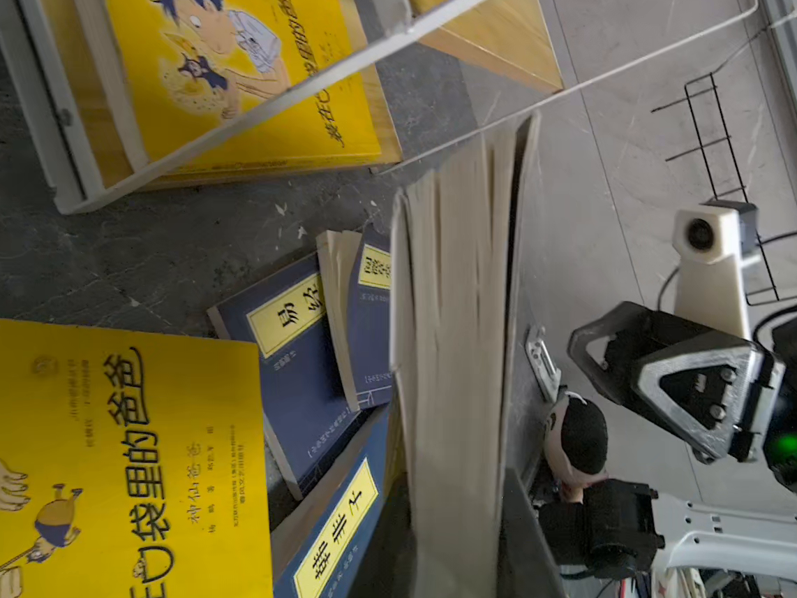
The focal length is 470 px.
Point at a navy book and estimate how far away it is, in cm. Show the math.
Position in the image: (274, 316)
Opposite edges: (261, 281), (338, 451)
Apparent span = sqrt((338 - 261)^2 + (451 - 281)^2) = 187 px
Physical span ≈ 12.6 cm
Depth = focal length * physical span / apparent span = 470 * 12.6 / 187 = 31.7 cm
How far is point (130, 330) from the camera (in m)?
0.248
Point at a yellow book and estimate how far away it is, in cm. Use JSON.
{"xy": [28, 496], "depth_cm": 17.8}
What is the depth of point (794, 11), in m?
0.665
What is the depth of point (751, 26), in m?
0.700
